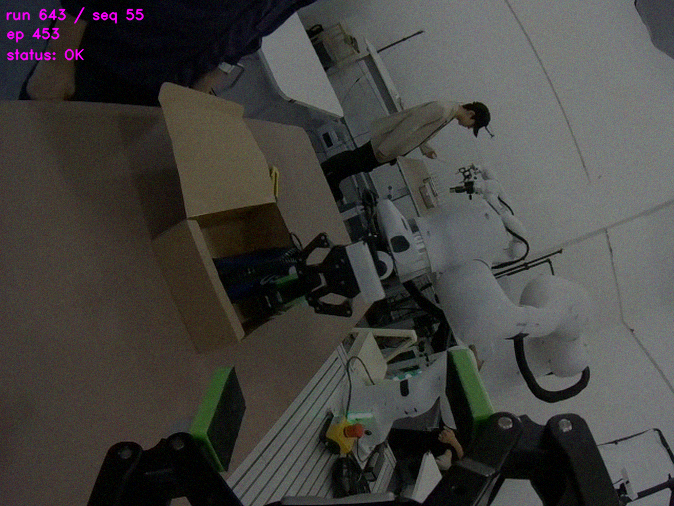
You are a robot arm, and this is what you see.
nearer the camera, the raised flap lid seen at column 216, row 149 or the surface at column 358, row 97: The raised flap lid seen at column 216, row 149.
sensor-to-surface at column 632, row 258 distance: 3.45m.
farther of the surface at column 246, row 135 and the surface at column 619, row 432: The surface at column 619, row 432.
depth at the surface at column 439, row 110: 2.46m.
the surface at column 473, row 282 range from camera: 0.54m.
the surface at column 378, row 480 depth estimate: 1.07m.
